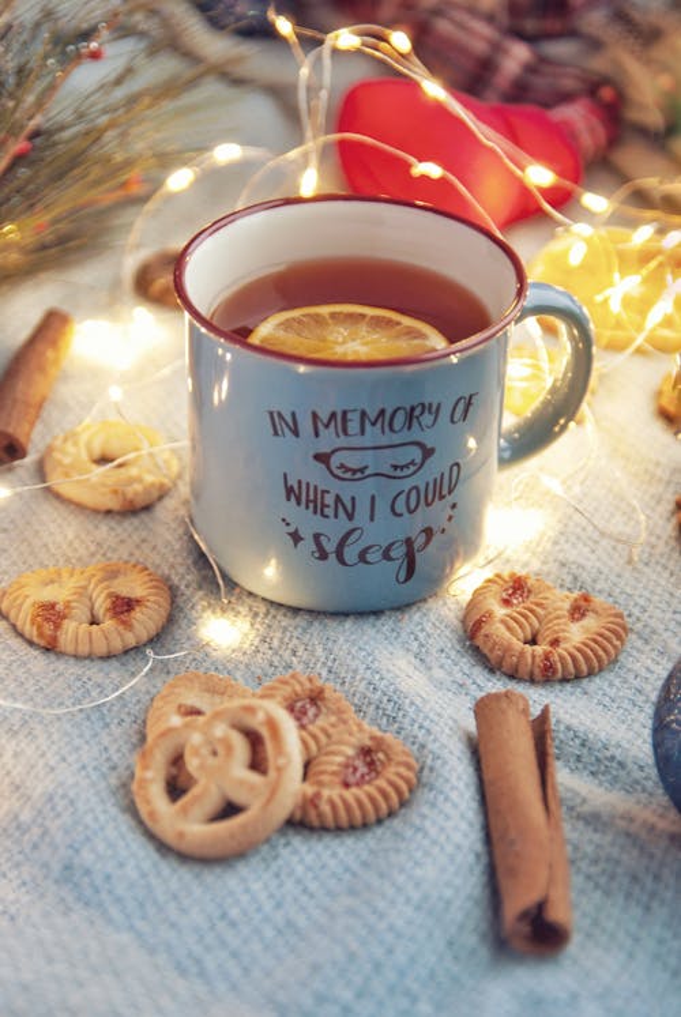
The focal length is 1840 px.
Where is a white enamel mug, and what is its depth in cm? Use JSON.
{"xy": [356, 428], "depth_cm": 44.7}
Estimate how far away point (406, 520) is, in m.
0.47
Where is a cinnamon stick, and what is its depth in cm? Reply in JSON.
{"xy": [525, 821], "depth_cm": 42.4}
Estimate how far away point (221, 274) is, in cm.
49.1
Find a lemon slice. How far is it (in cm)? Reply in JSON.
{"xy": [346, 334], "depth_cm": 47.9}
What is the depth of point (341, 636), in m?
0.49
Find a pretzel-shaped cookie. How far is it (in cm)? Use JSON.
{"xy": [221, 779], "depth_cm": 42.6}
